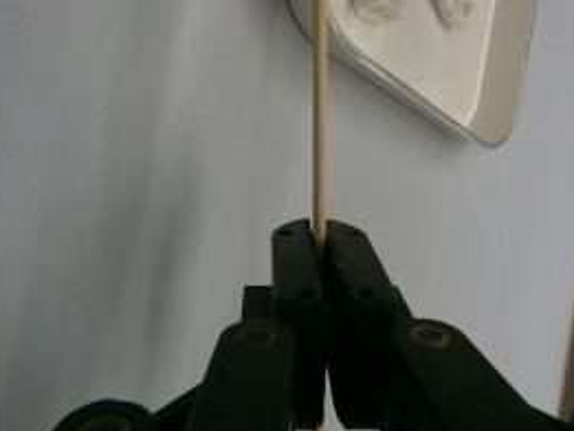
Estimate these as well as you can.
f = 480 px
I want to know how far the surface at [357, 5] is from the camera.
Approximately 16 centimetres.
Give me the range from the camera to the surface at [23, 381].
Approximately 10 centimetres.
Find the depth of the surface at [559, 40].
Approximately 32 centimetres.
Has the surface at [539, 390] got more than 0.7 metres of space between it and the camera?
No.
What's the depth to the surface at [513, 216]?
Approximately 29 centimetres.
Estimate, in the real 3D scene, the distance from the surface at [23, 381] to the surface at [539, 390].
Approximately 37 centimetres.
